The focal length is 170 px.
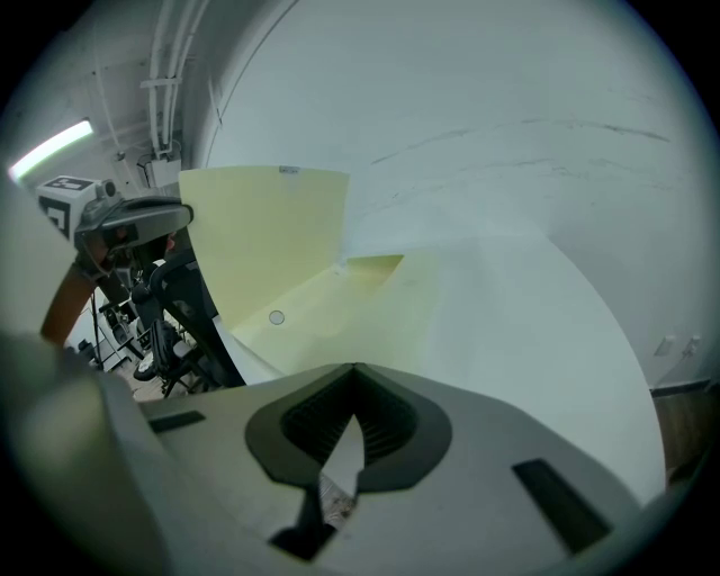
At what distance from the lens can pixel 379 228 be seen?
0.637 meters

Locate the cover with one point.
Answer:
[267,242]

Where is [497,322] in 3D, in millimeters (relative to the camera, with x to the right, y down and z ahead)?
(177, 49, 180)

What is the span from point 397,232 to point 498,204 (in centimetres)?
34.1

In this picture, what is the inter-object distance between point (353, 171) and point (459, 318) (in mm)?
620

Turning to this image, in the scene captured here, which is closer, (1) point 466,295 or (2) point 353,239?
(1) point 466,295

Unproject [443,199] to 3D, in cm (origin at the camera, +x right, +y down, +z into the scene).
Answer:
(25.8, -25.9, 45.7)

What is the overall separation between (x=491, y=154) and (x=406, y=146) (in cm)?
24.8

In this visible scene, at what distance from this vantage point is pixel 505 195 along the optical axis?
347mm

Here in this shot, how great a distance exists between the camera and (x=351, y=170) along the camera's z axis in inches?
22.78

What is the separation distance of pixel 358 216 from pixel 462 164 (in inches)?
16.46

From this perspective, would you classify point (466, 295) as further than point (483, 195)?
No

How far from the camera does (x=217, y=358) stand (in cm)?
57.0

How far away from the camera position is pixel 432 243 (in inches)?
21.29

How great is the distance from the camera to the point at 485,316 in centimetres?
19.8

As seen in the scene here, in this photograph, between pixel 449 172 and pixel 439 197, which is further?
pixel 439 197

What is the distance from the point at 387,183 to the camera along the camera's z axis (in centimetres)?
53.3

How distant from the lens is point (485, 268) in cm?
29.5
